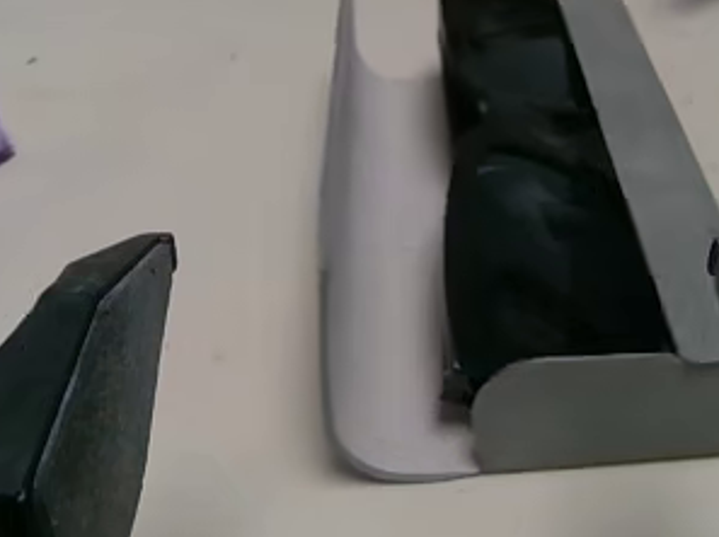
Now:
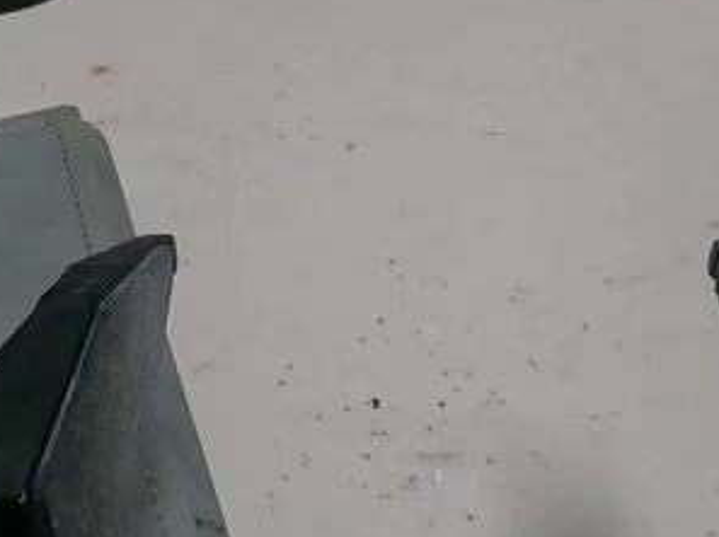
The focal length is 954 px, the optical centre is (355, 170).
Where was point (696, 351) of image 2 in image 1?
out of view
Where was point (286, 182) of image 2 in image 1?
out of view
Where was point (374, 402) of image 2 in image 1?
out of view
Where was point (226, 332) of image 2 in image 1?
out of view
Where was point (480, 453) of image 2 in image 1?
out of view
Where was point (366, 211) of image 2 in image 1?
out of view
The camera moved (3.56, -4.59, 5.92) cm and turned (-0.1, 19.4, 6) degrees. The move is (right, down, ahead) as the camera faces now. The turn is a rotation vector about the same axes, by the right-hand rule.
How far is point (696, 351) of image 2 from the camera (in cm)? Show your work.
Same point in image 1: out of view, so can't triangulate
Estimated depth ~ 19.1 cm
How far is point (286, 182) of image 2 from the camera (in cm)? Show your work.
Same point in image 1: out of view, so can't triangulate
Estimated depth ~ 24.2 cm
